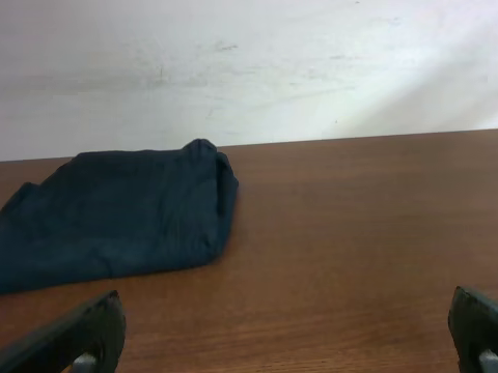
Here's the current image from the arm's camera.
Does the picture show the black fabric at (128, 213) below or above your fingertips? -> Above
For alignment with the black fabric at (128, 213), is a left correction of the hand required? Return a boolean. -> True
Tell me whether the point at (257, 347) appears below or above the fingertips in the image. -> Below
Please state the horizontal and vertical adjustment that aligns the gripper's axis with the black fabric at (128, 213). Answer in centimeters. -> left by 17.9 / down by 11.9
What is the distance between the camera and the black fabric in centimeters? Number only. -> 37.4
